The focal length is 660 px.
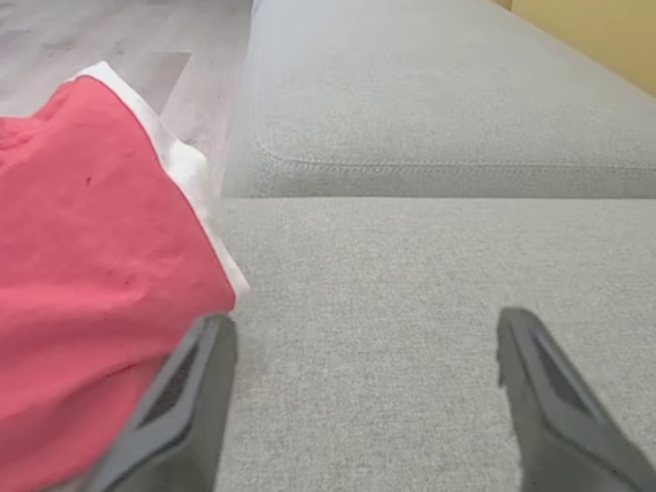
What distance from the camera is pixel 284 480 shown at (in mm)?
242

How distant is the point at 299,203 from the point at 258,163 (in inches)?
8.33

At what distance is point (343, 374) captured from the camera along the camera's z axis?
29.1cm

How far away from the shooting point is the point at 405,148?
660mm

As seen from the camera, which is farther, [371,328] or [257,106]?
[257,106]

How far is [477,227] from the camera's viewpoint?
0.430 metres

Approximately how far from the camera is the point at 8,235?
0.248 metres

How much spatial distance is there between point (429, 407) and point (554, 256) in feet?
0.530

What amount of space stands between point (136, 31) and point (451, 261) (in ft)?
8.537

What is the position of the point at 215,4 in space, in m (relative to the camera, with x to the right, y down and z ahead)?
(-0.553, -1.199, 3.344)

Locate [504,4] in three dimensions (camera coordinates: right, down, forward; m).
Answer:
(0.449, -0.612, 1.664)

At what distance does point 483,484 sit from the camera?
0.784 feet

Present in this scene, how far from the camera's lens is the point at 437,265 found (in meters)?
0.378

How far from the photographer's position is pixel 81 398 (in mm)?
241

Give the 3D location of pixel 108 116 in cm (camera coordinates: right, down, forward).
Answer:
(-9.1, -5.4, 28.0)

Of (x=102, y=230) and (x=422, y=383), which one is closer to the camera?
(x=102, y=230)

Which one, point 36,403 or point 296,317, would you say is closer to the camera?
point 36,403

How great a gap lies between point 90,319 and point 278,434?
0.084 m

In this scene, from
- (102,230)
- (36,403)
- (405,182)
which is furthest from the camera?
(405,182)

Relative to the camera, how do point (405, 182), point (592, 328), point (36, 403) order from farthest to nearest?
point (405, 182), point (592, 328), point (36, 403)

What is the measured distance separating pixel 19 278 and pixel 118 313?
38 millimetres

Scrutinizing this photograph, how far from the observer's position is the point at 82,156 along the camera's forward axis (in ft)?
0.880

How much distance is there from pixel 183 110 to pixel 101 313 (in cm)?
164.2
